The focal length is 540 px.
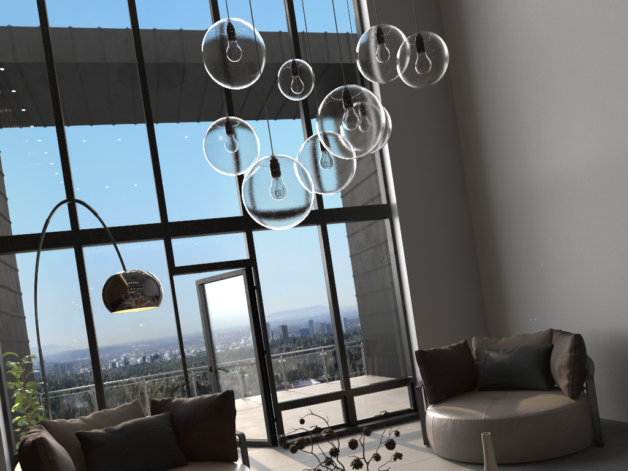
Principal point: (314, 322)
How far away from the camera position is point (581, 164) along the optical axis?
4.78 m

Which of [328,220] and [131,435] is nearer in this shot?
[131,435]

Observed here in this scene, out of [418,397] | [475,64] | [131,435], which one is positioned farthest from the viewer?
[475,64]

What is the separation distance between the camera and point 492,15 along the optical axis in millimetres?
5579

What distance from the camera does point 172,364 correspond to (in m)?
5.58

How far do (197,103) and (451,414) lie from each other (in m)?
4.15

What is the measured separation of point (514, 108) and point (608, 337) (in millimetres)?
2487

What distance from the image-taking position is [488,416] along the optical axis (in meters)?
4.08

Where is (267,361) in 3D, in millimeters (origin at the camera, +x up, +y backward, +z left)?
(-419, -5822, 502)

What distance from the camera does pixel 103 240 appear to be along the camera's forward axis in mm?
5336

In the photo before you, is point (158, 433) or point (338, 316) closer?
point (158, 433)

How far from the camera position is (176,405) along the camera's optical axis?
3997mm

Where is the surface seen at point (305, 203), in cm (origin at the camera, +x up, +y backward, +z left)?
(38, -170, 3)

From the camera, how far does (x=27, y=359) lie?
204 inches

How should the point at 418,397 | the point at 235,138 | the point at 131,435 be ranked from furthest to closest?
the point at 418,397 → the point at 131,435 → the point at 235,138

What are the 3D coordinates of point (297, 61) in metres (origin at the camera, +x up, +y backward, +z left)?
(1.13, -2.32, 0.07)

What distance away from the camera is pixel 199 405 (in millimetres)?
3888

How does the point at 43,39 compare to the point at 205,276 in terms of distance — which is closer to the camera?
the point at 43,39

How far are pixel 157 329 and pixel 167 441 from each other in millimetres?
2041

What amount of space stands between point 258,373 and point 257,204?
4290mm

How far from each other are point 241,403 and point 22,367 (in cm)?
224

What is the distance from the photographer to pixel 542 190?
527cm

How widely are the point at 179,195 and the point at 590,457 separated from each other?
452cm
